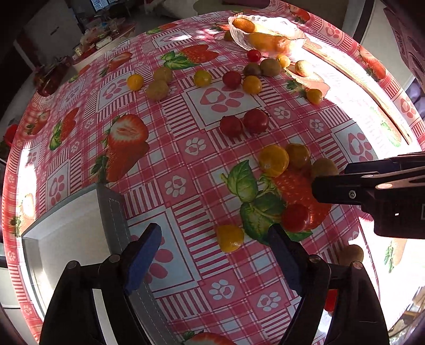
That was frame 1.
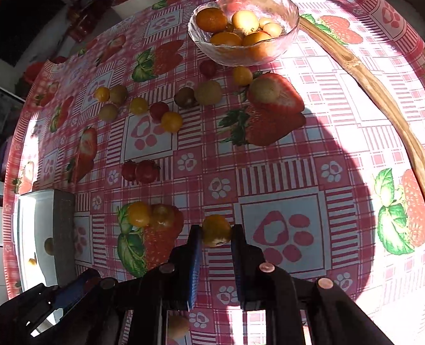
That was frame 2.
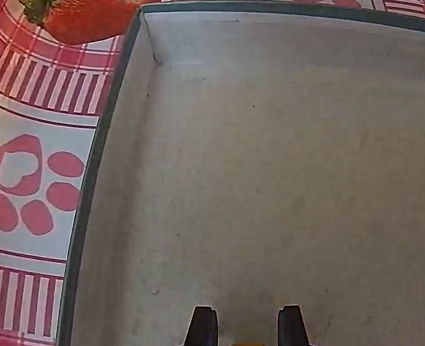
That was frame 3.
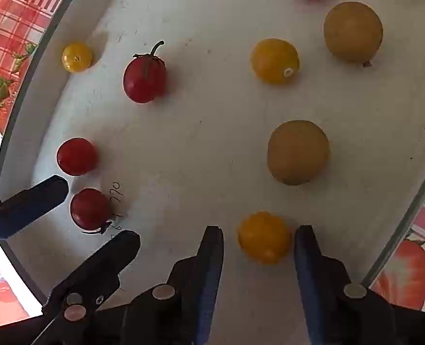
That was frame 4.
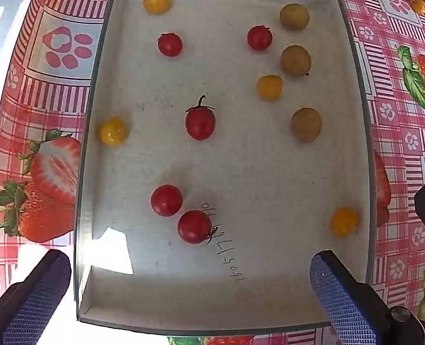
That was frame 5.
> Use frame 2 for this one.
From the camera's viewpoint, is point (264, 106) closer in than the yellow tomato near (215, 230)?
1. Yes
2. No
2.
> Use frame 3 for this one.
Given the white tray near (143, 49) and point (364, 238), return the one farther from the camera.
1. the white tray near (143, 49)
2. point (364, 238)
1.
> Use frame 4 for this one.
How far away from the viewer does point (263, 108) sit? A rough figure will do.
5 inches
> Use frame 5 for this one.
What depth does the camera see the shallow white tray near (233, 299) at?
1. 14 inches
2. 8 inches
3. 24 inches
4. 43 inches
2.
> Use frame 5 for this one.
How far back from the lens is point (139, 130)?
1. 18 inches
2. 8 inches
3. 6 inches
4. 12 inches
2.
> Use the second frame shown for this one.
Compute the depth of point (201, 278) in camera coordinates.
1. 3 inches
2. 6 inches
2.
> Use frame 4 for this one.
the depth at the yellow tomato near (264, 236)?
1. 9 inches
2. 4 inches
2.
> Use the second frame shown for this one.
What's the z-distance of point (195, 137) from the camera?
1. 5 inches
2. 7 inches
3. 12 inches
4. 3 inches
2.
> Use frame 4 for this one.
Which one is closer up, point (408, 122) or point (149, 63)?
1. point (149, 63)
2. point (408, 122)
2.
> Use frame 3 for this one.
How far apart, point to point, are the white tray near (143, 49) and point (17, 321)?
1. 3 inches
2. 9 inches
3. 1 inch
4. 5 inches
4.
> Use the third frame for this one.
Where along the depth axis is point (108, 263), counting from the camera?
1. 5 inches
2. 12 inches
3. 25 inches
1.
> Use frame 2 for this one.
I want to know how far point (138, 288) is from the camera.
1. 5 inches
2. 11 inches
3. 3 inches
3.
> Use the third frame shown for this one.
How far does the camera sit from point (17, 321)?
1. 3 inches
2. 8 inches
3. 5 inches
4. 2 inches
3.
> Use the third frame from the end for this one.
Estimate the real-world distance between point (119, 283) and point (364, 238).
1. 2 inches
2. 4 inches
2.
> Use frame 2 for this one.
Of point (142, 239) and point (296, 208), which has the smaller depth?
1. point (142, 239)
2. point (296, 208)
2.
